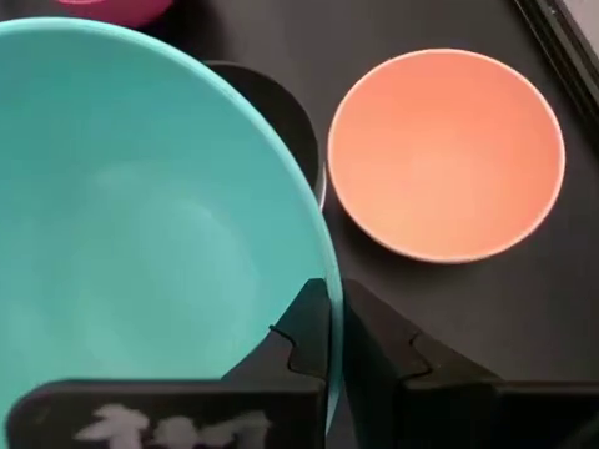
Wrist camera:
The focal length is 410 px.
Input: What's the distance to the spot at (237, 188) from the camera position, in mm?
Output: 131 mm.
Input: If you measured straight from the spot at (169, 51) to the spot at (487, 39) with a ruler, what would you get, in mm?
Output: Estimated: 359 mm.
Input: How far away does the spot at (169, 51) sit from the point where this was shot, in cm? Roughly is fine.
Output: Roughly 10 cm from the viewpoint.
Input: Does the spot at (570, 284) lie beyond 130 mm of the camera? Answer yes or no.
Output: Yes.
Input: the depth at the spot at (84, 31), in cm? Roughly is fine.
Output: It's about 10 cm away.
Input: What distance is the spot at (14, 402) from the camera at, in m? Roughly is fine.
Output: About 0.14 m from the camera.
